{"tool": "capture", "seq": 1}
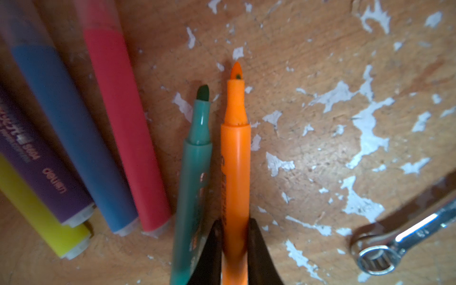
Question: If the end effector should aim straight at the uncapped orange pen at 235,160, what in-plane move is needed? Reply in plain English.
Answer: You'd go 0.2 centimeters to the right and 4.5 centimeters up.

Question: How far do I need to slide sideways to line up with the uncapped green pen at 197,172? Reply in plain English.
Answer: 1.6 centimeters to the left, approximately.

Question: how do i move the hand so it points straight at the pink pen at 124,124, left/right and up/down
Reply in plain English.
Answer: Shift 5.1 centimeters to the left and 5.8 centimeters up.

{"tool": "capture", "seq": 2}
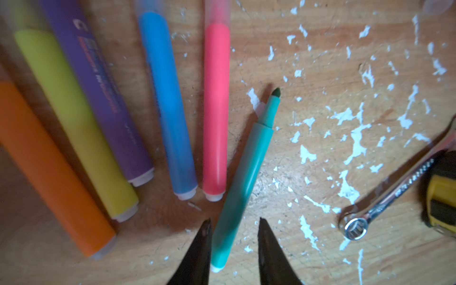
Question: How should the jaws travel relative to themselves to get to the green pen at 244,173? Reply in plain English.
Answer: The green pen at 244,173 is 0.9 centimeters to the right, 2.1 centimeters up and 2.2 centimeters forward.

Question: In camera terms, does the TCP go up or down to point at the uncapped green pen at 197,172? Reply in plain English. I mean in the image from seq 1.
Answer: Shift up.

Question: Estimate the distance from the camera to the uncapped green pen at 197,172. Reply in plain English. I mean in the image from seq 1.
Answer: The uncapped green pen at 197,172 sits about 8.0 centimeters away.

